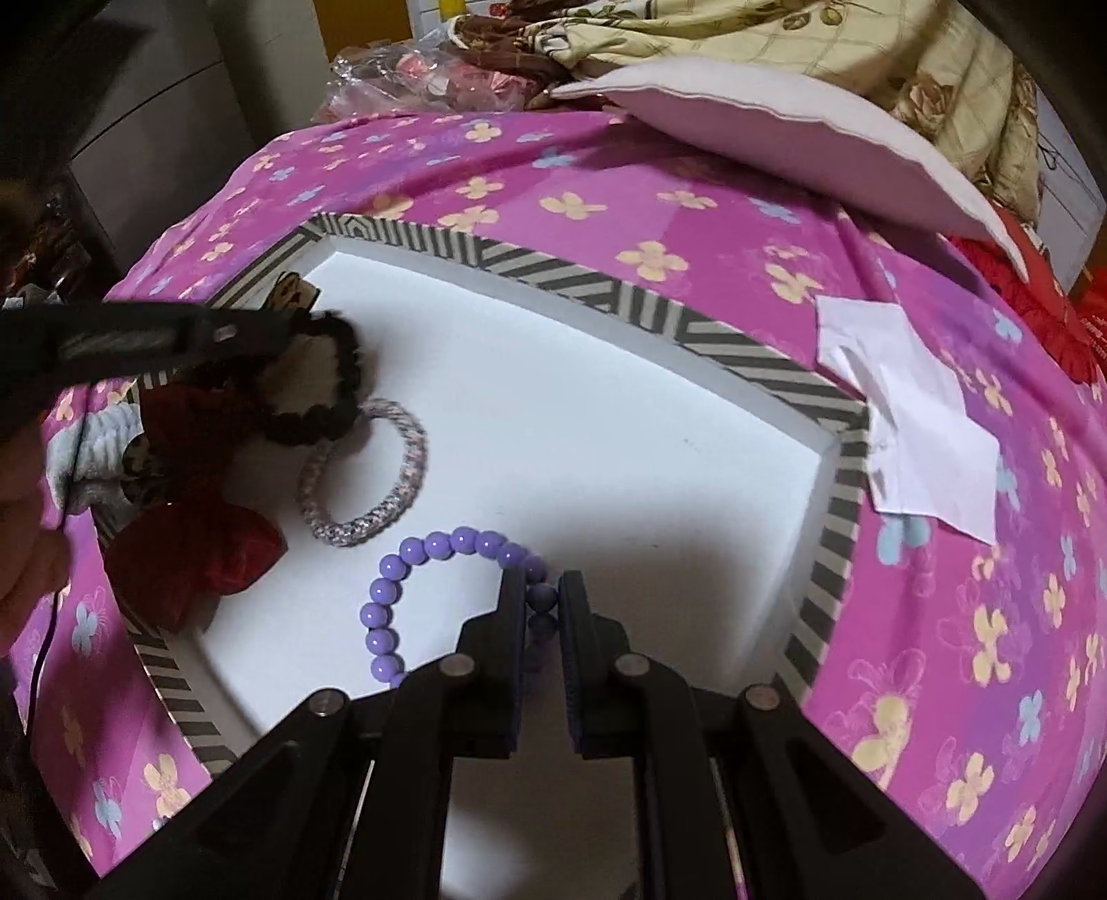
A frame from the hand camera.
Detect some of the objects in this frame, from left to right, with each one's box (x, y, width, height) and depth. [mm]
1. red cloth: [104, 384, 182, 247]; 128 mm
2. white tray: [148, 216, 717, 684]; 158 mm
3. braided hair tie: [297, 398, 130, 150]; 146 mm

